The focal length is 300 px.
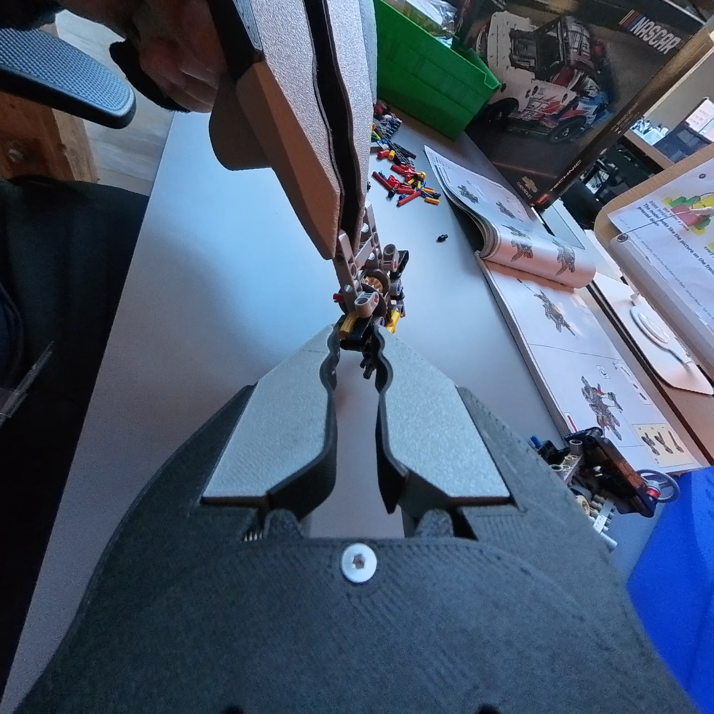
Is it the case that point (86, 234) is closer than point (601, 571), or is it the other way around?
point (601, 571)

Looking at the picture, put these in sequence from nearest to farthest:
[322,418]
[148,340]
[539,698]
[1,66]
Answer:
[539,698], [322,418], [148,340], [1,66]

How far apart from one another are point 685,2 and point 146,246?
8385mm

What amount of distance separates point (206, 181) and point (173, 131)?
2.47 inches

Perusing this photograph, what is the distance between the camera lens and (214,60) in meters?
0.105

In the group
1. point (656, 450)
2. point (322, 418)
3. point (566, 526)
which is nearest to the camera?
point (566, 526)

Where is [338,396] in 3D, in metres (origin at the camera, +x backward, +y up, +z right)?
(-0.189, -0.025, -0.012)

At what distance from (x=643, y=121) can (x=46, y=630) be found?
16.215ft

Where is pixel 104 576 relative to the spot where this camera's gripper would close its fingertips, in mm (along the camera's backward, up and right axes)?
(102, -52, -43)

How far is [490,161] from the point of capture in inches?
24.80

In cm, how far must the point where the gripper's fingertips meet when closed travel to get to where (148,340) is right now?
11.0

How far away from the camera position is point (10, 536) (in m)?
0.143

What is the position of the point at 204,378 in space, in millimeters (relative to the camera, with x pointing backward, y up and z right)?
(-161, -11, -82)

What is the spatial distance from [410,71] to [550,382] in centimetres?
55.0

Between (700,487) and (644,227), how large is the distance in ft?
1.137

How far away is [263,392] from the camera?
3.64 inches

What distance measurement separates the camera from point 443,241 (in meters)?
0.359

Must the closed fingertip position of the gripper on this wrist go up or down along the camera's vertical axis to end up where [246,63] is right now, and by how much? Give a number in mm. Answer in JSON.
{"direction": "up", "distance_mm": 76}

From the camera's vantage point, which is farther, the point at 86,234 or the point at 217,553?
the point at 86,234

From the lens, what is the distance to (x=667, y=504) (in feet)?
0.893

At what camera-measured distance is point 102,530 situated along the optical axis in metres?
0.115

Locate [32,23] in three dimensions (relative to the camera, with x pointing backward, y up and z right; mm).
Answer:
(-147, 164, -160)

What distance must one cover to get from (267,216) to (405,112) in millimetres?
480

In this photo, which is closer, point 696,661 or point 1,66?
point 696,661

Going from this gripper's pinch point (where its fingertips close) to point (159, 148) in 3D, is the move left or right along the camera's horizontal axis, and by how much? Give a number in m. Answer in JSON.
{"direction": "left", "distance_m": 0.821}

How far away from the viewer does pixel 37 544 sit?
14.3 cm

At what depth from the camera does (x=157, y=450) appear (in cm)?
13.5
